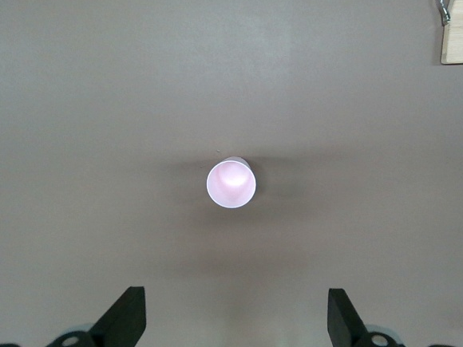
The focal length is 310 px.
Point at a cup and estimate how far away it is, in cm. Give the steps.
Pixel: (231, 182)
Edge pixels: (208, 195), (253, 173)
Span in the image = √((253 − 208)² + (195 − 173)²) = 50 px
Physical span ≈ 8.7 cm
Depth = focal length × physical span / span in the image = 310 × 8.7 / 50 = 53.9 cm
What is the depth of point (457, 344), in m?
0.67
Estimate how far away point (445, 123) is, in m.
0.54
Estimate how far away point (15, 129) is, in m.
0.53
